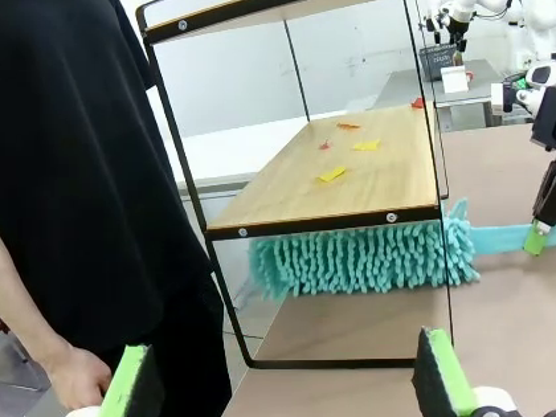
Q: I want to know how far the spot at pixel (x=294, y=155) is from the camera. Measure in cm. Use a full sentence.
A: The spot at pixel (x=294, y=155) sits 57.9 centimeters from the camera.
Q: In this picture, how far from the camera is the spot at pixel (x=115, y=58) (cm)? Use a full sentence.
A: The spot at pixel (x=115, y=58) lies at roughly 65.6 centimeters from the camera.
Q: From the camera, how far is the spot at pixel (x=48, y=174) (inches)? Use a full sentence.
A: The camera is separated from the spot at pixel (x=48, y=174) by 21.1 inches.
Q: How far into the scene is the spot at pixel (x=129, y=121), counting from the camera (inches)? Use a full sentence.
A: The estimated depth of the spot at pixel (x=129, y=121) from the camera is 26.0 inches.
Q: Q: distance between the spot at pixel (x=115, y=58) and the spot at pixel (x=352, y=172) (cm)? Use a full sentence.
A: Taking depth into account, the spot at pixel (x=115, y=58) and the spot at pixel (x=352, y=172) are 40.9 centimeters apart.
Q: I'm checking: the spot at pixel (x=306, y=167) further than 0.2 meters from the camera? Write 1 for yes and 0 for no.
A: 1
